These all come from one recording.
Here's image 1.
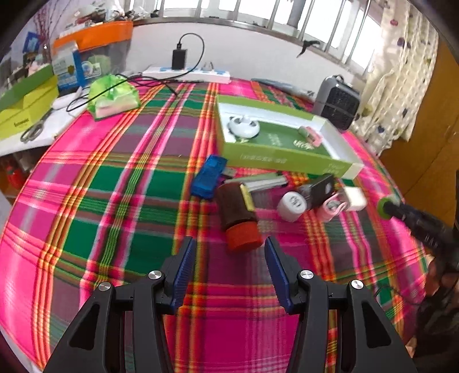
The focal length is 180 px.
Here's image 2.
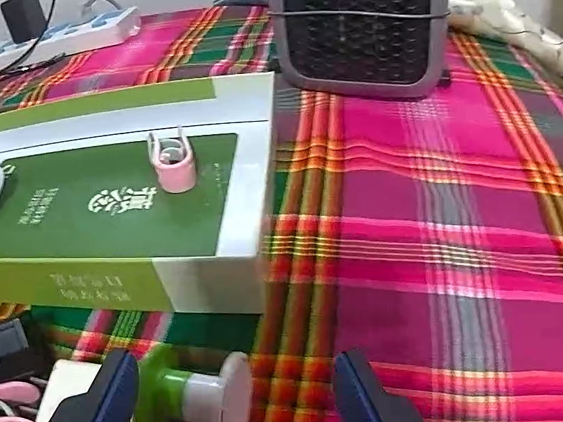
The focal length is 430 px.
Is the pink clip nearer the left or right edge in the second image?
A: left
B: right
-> A
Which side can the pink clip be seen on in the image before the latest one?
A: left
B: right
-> B
